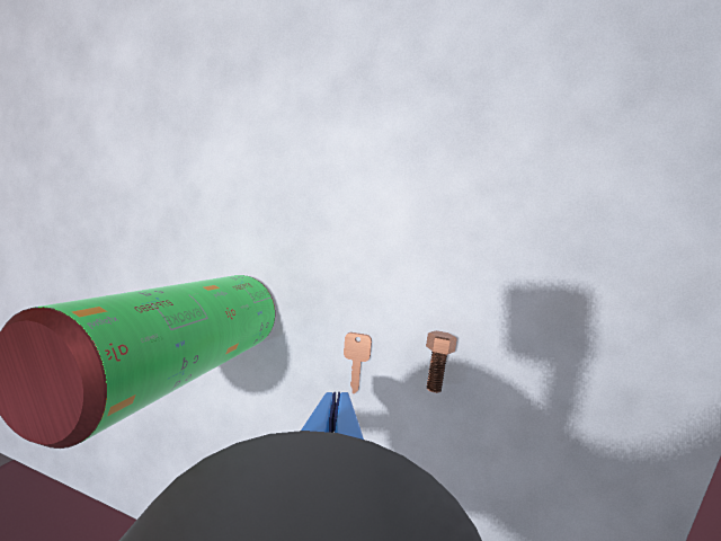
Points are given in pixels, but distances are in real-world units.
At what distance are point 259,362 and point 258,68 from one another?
0.684ft

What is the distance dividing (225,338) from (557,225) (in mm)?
200

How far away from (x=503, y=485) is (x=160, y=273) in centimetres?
28.7

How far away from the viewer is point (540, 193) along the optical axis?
0.198 metres

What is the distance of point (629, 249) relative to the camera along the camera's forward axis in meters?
0.190

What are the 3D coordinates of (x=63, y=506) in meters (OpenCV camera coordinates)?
(-1.362, 1.083, 1.541)

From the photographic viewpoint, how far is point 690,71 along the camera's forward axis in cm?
17.7

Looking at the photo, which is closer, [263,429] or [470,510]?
[470,510]

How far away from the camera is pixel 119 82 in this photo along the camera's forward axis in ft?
0.846

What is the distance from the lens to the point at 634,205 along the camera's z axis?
0.188 metres

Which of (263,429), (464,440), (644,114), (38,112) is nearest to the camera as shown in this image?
(644,114)

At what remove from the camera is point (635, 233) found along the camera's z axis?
0.189 metres

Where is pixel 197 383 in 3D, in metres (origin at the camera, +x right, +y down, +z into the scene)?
(-0.128, 0.089, 0.264)

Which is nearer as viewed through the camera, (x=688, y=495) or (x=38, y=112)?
(x=688, y=495)

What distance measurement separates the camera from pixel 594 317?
7.75 inches

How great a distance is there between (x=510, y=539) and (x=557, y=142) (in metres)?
0.250

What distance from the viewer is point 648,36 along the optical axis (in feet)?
0.592
